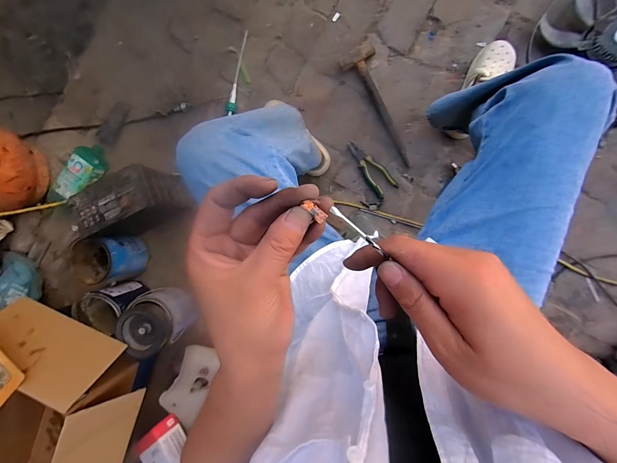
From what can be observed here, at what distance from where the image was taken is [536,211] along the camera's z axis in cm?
36.8

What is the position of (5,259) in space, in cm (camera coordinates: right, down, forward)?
(-104.2, 9.7, 98.5)

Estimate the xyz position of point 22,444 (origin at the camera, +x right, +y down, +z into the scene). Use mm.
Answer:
(-1064, 791, 1064)

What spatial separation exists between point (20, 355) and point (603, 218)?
1.54 metres

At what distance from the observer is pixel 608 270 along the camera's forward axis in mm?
773

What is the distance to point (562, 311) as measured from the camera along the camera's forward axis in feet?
2.64

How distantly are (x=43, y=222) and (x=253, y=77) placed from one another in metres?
0.93

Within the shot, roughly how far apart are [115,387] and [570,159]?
3.572ft

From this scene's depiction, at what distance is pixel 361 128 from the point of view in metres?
0.86

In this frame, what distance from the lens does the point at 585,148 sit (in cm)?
35.7

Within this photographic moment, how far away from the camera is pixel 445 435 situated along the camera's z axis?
7.42 inches

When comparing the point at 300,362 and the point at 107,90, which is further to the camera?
the point at 107,90

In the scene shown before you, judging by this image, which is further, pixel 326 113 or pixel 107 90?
pixel 107 90

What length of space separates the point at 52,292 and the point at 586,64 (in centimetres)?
149.9

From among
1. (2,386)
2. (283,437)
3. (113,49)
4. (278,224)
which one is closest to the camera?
(278,224)

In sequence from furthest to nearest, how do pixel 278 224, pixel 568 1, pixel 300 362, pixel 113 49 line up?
pixel 113 49
pixel 568 1
pixel 300 362
pixel 278 224

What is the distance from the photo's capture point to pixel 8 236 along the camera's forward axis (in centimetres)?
100.4

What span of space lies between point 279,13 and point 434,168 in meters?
0.65

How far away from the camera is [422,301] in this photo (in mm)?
165

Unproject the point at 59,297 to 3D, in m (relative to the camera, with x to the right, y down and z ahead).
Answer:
(-0.903, 0.238, 1.036)

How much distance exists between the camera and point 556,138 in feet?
1.17

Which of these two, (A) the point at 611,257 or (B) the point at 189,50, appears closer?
(A) the point at 611,257

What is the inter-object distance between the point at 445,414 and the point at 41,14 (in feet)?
4.91
